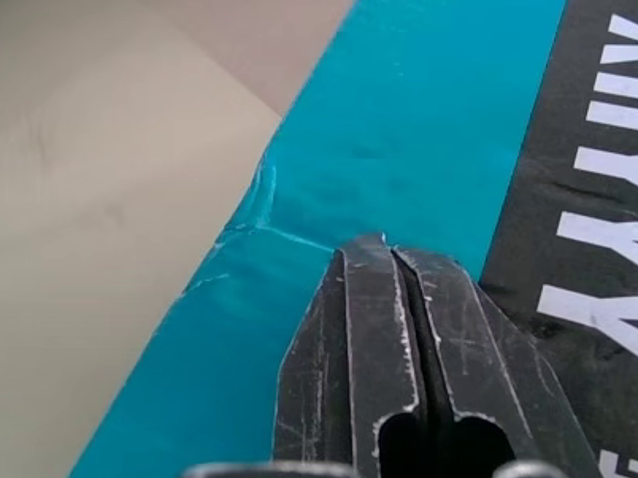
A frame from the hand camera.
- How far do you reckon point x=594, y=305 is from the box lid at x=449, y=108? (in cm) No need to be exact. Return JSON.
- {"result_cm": 5}
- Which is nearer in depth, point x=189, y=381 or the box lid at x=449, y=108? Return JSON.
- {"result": "point x=189, y=381"}
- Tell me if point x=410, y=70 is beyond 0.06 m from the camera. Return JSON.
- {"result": true}
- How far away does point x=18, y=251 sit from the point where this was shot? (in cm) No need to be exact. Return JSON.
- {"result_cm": 23}
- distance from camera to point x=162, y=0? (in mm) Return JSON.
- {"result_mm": 314}
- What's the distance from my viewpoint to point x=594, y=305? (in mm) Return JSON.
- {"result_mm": 101}
